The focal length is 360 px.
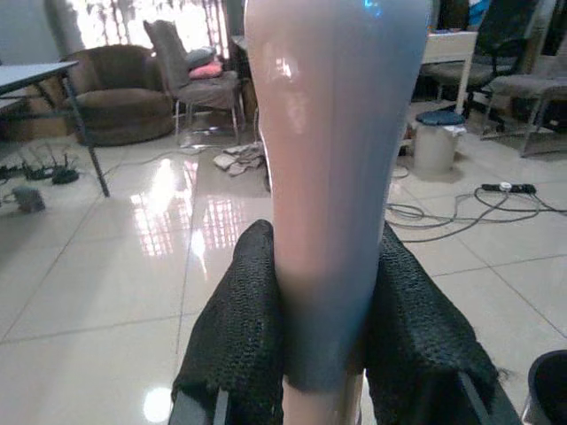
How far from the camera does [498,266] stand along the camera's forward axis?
1.191 metres

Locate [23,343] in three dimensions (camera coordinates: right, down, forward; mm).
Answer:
(-741, 365, 1001)

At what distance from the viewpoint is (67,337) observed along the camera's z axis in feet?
3.311

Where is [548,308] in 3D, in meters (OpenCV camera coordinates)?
(0.743, 0.271, 1.027)

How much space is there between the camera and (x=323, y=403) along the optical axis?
0.273ft

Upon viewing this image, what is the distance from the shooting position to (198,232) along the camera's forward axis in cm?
145.5

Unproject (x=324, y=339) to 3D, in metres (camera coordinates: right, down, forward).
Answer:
(0.007, 0.025, 0.072)

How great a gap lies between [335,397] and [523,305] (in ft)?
3.907

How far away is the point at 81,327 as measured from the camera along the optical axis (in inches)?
41.04

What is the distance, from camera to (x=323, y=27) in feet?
0.239

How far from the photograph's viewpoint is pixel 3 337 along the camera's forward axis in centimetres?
102.4

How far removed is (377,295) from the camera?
0.075m

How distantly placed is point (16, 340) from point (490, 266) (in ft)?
4.796

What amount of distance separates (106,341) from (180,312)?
0.680 feet

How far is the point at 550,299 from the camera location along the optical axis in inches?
41.40
